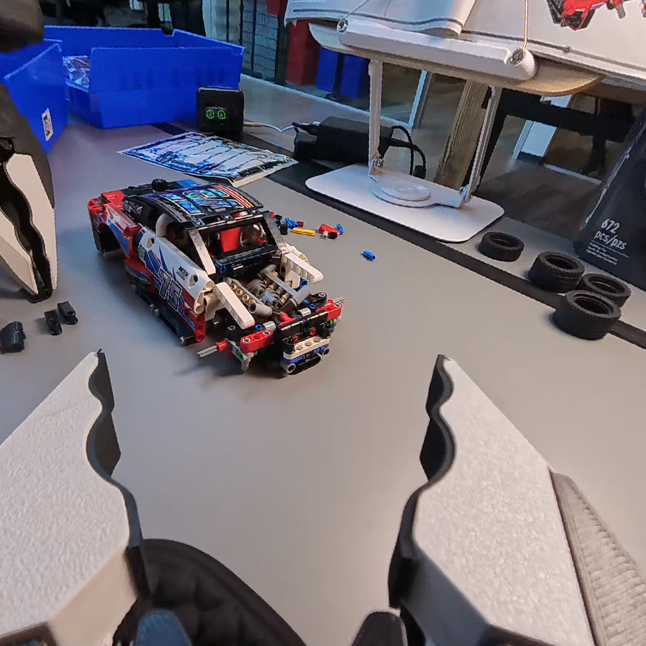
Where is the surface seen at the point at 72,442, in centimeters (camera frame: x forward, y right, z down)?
(8.2, -5.4, 2.6)

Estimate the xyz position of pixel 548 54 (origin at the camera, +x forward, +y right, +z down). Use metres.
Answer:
(0.433, 0.185, -0.219)

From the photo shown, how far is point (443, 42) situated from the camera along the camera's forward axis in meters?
0.466

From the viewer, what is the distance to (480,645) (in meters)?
0.058

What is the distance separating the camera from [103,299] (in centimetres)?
32.9

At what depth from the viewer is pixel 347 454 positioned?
24.3 centimetres

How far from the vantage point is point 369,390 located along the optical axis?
0.958ft

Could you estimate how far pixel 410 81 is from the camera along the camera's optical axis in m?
5.198

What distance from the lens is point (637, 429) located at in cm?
30.4

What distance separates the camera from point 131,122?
28.20 inches

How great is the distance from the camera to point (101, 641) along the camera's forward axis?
0.189 ft

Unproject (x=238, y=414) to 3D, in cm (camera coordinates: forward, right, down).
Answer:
(25.5, -5.4, 5.9)

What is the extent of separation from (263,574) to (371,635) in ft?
0.482
